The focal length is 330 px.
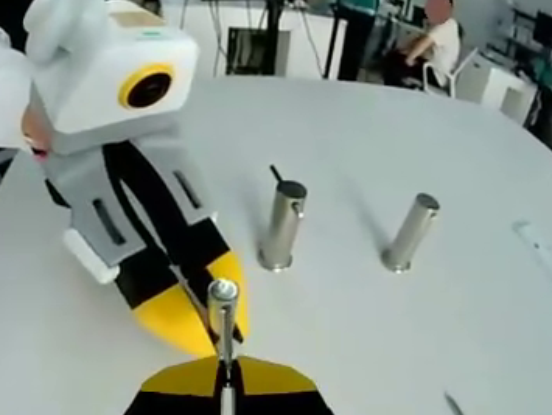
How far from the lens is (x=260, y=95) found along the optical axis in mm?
498

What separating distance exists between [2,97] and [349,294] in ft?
0.876

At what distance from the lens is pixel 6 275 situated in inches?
6.92

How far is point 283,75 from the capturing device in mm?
2107

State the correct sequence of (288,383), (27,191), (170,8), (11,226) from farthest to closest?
(170,8) → (27,191) → (11,226) → (288,383)

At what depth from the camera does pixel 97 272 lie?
13.1 centimetres

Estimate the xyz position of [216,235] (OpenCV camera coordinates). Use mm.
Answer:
(-32, 15, 179)

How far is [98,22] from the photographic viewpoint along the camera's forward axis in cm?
10.3

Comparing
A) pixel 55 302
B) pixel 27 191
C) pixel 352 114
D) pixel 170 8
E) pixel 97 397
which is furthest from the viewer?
pixel 170 8

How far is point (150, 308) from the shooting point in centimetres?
13.8

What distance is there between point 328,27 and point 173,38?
2036 mm

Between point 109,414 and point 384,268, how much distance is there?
220 mm

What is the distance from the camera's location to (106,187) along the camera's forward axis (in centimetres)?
14.4

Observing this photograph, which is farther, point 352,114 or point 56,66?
point 352,114

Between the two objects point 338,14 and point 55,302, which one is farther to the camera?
point 338,14

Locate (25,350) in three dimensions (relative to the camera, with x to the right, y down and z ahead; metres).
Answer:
(-0.146, 0.088, 0.141)

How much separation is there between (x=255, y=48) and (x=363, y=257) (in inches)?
107.11

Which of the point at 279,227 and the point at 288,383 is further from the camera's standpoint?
the point at 279,227

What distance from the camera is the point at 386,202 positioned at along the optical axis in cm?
32.6

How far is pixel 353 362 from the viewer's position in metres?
0.186

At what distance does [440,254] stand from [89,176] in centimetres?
28.8

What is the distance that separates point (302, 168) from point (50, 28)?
10.95 inches

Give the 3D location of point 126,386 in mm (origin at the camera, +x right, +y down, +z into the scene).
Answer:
(-77, 99, 147)
